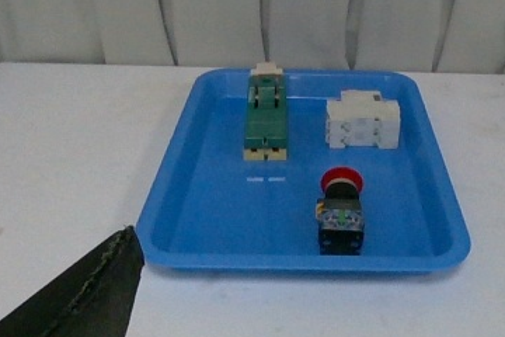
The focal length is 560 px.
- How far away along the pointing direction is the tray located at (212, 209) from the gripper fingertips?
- 31.5cm.
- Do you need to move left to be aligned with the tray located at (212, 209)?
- Yes.
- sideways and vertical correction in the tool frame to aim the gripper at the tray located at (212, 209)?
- 9.4cm left, then 25.2cm down.
